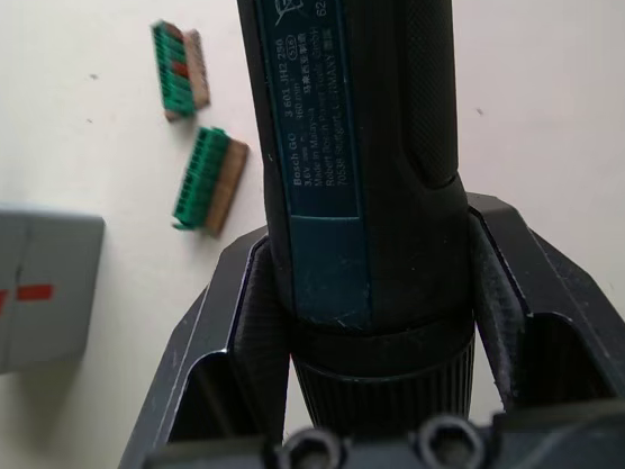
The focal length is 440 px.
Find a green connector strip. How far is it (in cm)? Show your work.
Pixel: (213, 140)
Edge pixels: (185, 229), (216, 128)
Span in the image = √((216 - 185)² + (229 - 128)²) = 106 px
Actual span ≈ 4.5 cm
Depth = focal length × actual span / span in the image = 440 × 4.5 / 106 = 18.7 cm
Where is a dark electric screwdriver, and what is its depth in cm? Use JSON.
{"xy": [344, 8], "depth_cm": 5.9}
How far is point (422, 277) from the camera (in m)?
0.070
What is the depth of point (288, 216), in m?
0.070
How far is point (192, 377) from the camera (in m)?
0.059
